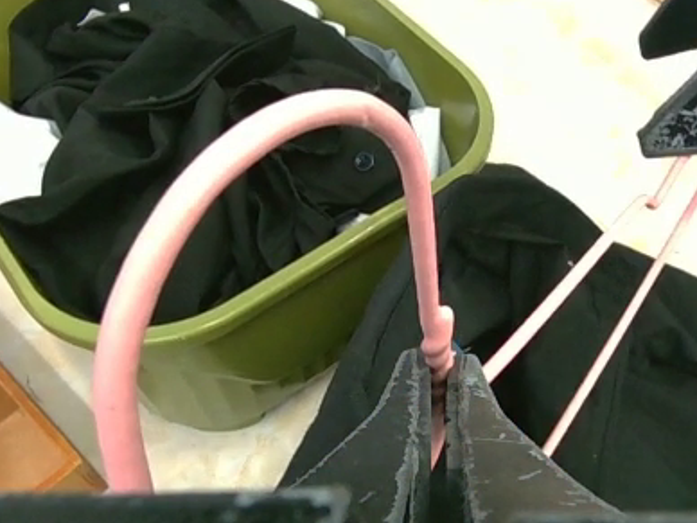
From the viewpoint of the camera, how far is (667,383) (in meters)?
0.438

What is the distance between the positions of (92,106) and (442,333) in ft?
1.139

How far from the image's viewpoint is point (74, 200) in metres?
0.382

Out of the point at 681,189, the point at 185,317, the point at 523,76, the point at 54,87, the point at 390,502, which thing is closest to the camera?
the point at 390,502

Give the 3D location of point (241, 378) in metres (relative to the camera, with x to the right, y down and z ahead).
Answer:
(-0.059, 0.066, 0.402)

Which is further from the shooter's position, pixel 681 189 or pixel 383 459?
pixel 681 189

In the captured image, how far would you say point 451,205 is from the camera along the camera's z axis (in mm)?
408

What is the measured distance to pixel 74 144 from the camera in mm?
403

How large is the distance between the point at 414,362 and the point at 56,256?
29.8 centimetres

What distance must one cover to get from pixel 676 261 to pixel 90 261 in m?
0.426

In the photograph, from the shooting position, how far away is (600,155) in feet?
2.001

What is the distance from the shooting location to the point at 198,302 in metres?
0.369

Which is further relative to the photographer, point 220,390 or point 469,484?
point 220,390

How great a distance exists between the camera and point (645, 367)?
0.451m

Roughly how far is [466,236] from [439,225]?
0.028 metres

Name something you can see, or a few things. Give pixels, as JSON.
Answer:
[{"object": "pink hanger", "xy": [419, 229]}]

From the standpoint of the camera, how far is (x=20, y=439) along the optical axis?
482 millimetres

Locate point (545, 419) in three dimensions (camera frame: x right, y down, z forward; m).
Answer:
(0.115, 0.092, 0.397)
